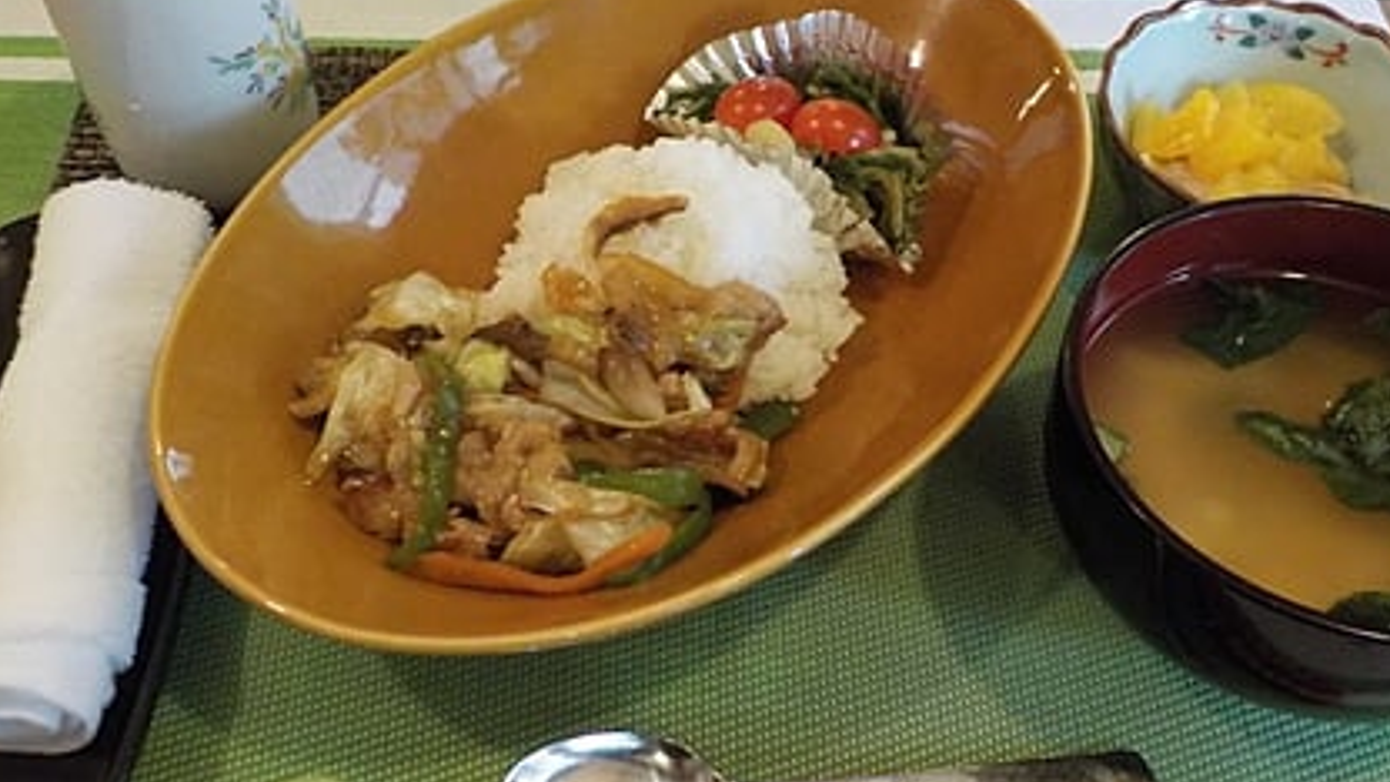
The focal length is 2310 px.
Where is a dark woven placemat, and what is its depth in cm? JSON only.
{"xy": [325, 88], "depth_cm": 65.6}
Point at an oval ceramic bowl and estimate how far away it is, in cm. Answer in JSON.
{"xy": [466, 202], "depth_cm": 60.6}
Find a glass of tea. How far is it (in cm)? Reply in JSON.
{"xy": [172, 5], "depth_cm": 56.6}
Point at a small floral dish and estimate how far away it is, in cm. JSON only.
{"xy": [1274, 108], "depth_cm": 62.2}
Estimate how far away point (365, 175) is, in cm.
58.8
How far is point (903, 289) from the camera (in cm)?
59.0
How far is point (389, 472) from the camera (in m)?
0.534
